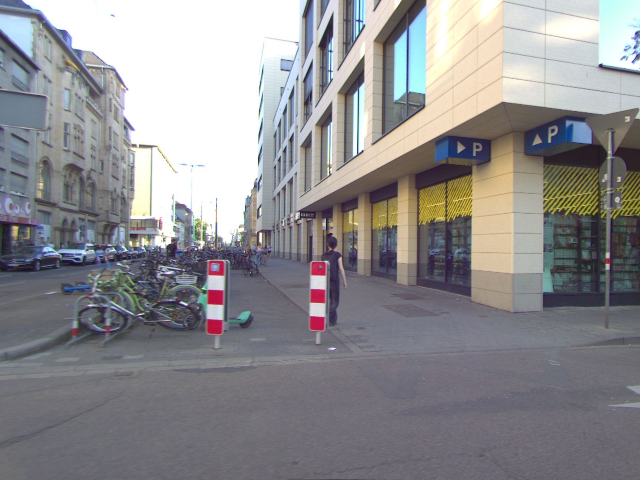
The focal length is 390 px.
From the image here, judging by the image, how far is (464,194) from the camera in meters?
10.7

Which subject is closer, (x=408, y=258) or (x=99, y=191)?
(x=408, y=258)

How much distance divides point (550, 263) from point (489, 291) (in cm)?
1779

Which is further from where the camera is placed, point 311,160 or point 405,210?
point 311,160

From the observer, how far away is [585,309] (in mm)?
8461

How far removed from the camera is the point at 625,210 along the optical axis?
9534 millimetres

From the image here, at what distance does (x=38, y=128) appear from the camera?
598cm

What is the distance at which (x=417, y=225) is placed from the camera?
13440mm

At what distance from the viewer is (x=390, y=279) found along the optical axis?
587 inches

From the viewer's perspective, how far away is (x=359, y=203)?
18417 millimetres

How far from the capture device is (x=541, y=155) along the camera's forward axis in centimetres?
883

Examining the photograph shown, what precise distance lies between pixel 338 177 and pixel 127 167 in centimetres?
6198

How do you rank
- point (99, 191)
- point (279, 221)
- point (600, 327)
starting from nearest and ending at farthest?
point (600, 327), point (279, 221), point (99, 191)

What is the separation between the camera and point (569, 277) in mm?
20687

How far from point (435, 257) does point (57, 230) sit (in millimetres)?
36881

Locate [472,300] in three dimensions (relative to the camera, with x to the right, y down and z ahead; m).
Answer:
(3.74, 1.42, 9.47)

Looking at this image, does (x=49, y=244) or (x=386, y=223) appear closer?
(x=386, y=223)

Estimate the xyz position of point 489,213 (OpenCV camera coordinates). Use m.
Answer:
(3.98, -0.59, 9.03)

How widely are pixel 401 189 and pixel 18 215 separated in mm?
33064

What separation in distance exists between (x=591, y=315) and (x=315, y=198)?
15736 mm

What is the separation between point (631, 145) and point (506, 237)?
14.3 ft

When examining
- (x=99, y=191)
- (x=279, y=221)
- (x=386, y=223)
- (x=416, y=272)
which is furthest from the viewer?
(x=99, y=191)

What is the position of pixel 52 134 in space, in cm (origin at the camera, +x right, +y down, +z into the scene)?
(-2638, -1005, 4033)
